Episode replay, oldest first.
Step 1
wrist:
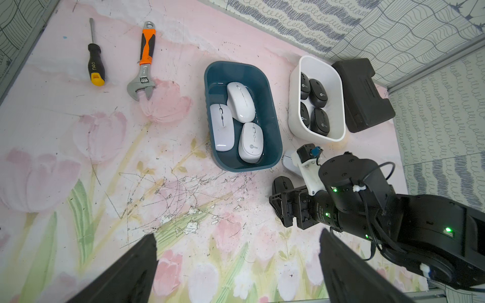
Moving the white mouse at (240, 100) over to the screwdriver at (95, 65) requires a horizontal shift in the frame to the left.
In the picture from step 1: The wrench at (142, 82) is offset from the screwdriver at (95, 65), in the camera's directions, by 7.1 centimeters right, 1.8 centimeters down and 3.8 centimeters forward.
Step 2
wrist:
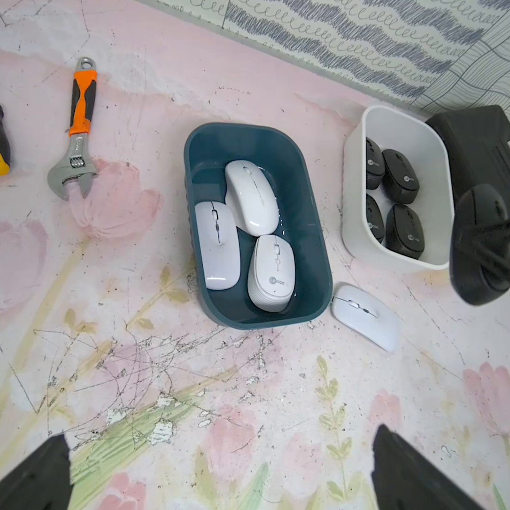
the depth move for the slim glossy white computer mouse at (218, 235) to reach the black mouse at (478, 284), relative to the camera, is closer
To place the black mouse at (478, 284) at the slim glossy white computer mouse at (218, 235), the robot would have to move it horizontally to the left in the image.
